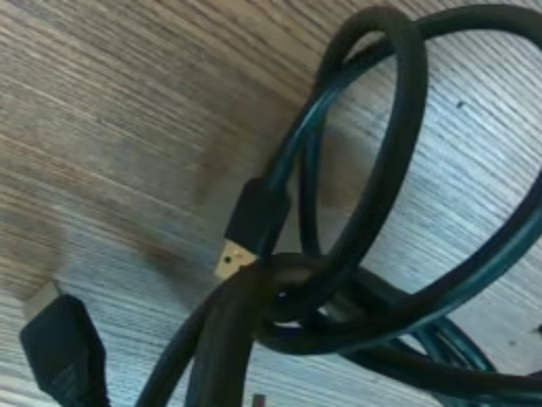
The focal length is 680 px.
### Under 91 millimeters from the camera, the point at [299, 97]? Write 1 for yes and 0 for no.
0

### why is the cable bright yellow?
It isn't, the cable is black.

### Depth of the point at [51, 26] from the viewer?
approx. 166 millimeters

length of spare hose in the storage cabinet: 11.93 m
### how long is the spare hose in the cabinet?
The spare hose is 11.93 m long.

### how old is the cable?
Can't tell the cable's age from a photo.

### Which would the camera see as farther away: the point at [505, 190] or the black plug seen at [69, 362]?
the point at [505, 190]

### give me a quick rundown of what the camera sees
Coiled cabling lies on a surface with a streaky wood-grain pattern. One black connector with a gold-coloured metal end sits near the middle, and another black connector is at the lower left. The image is a bit blurry.

